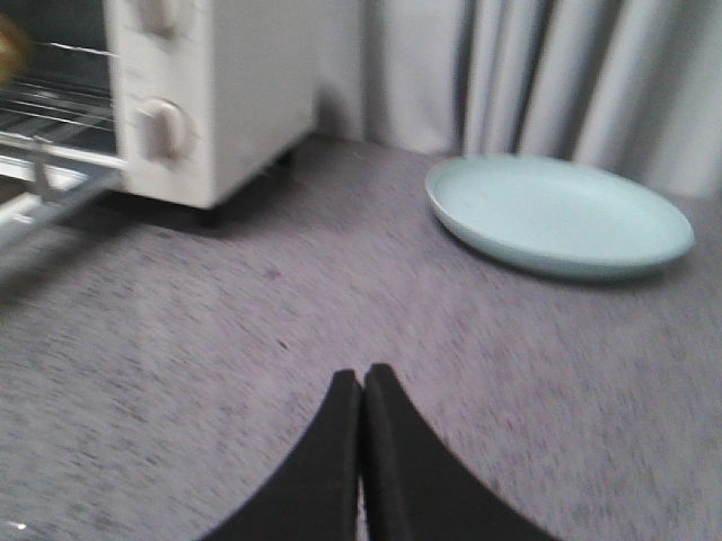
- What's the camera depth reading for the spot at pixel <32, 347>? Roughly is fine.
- 27 centimetres
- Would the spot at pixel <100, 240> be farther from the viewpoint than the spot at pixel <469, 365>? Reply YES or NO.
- YES
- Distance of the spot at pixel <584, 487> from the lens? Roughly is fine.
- 23 centimetres
